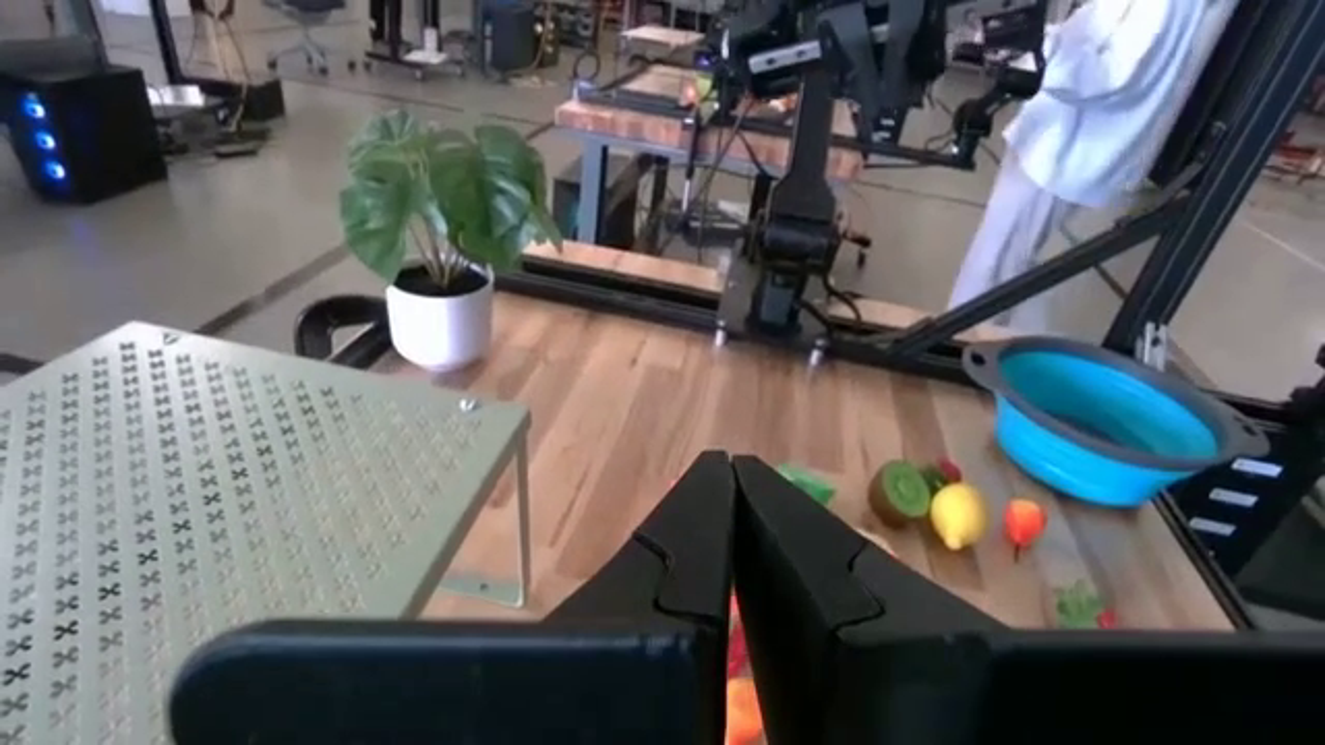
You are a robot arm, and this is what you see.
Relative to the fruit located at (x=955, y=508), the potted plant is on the left in the image.
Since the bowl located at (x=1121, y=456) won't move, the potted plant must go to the right in the image to meet it.
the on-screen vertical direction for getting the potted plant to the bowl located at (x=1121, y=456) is down
